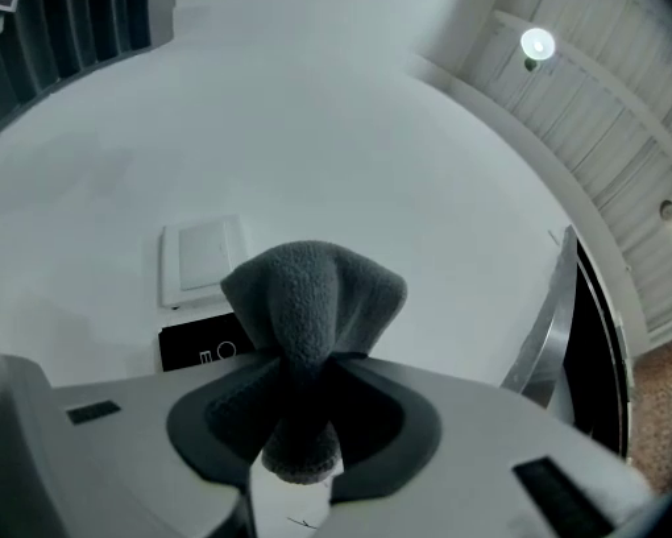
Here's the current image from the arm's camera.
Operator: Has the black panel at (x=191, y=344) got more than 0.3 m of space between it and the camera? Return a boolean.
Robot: False
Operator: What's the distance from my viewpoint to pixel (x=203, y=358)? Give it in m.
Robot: 0.124 m.
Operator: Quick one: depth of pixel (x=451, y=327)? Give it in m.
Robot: 0.227 m.
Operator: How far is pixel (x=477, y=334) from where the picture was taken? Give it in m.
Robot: 0.238 m.
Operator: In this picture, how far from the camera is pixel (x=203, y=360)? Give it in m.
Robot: 0.123 m.
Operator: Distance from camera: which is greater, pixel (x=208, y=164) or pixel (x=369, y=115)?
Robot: Pixel (x=369, y=115).
